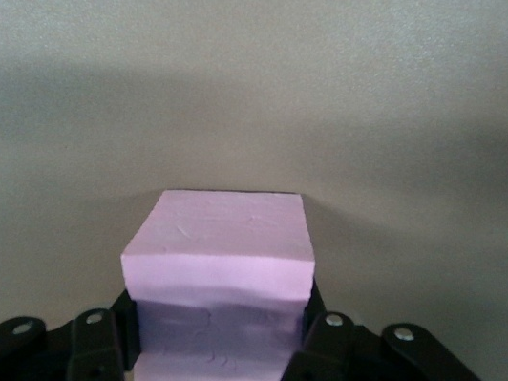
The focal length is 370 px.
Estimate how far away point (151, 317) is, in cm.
12.5
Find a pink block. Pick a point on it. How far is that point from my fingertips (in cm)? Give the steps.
Where the fingertips would meet: at (226, 295), depth ≈ 16.4 cm
Pink block: at (218, 264), depth ≈ 11.8 cm
Forward = object depth − fingertip depth = 11.8 − 16.4 = -4.6 cm
Right of the fingertips ≈ 0.0 cm
Down from the fingertips ≈ -2.8 cm
Distance = √(forward² + right² + down²) = √((-4.6)² + 0.0² + (-2.8)²) = 5.4 cm
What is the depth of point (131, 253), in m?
0.120
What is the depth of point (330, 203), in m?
0.175
